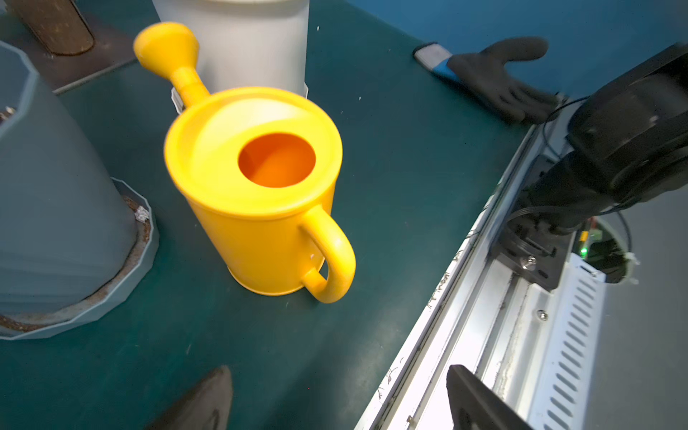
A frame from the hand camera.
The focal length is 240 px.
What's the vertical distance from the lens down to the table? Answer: 21.5 cm
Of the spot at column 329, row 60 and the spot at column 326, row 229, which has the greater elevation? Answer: the spot at column 326, row 229
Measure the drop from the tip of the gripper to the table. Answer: 10.9 cm
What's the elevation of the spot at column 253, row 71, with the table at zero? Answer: 8.2 cm
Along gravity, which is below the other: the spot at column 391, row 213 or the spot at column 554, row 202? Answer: the spot at column 391, row 213
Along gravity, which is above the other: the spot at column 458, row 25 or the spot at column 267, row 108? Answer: the spot at column 267, row 108
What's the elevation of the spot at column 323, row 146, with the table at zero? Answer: 12.2 cm
